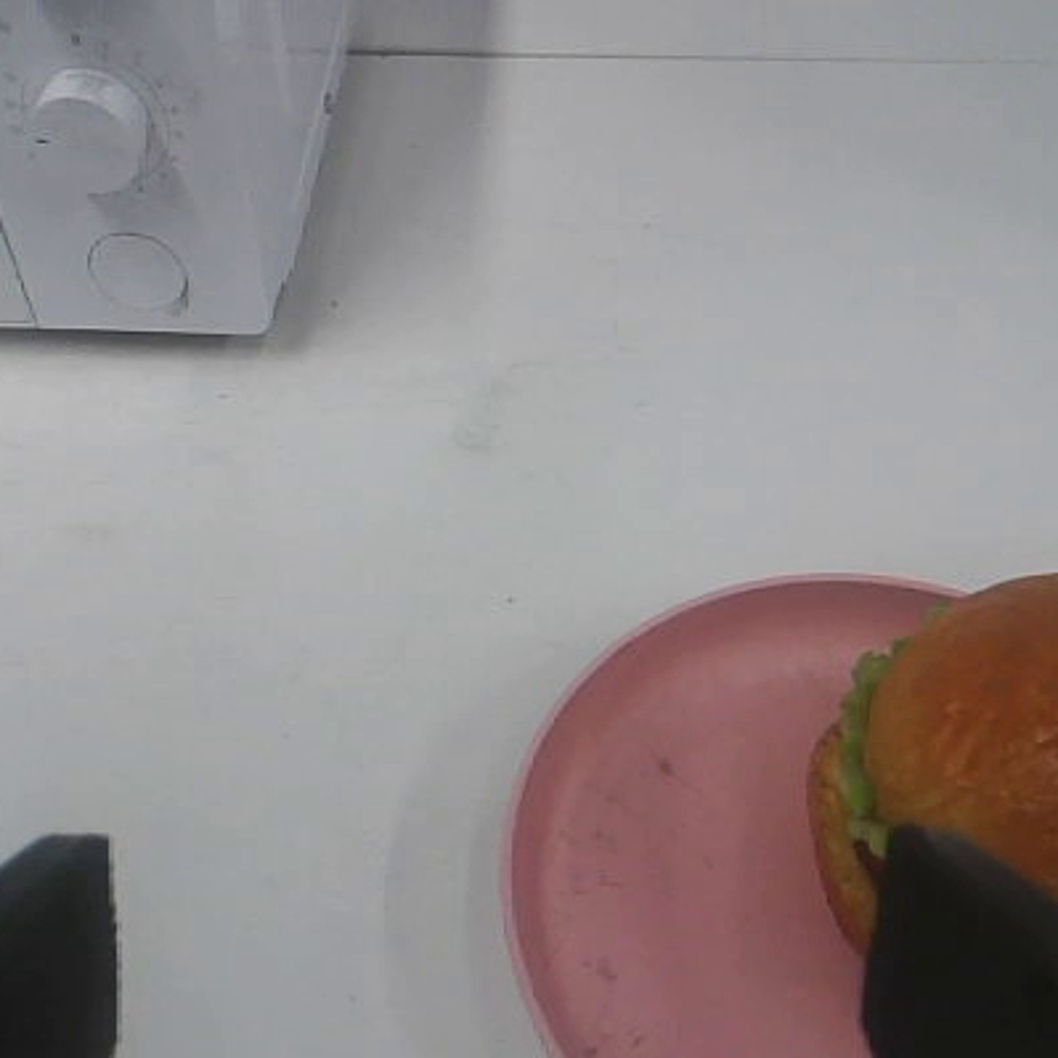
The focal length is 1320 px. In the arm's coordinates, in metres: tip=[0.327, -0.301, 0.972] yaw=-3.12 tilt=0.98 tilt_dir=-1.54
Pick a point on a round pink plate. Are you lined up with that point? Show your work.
Round pink plate: at (680, 932)
Where the gripper would land if lowered vertically: below the image
Gap right in the image: about 0.055 m
Gap up in the image: about 0.091 m
Image right, in the arm's axes = (cos(yaw), sin(yaw)) = (cos(-3.12), sin(-3.12)) = (-1.000, -0.022)
Image up, in the arm's axes = (-sin(yaw), cos(yaw)) = (0.022, -1.000)
Move = gap right * image right + gap up * image up = 0.055 * (-1.000, -0.022) + 0.091 * (0.022, -1.000) = (-0.053, -0.092) m
New position = tip + move = (0.327, -0.301) + (-0.053, -0.092) = (0.274, -0.393) m
Length of the move = sqrt((-0.053)^2 + (-0.092)^2) = 0.106 m
Lined up (within 0.02 m)? 0.106 >= 0.02, so no
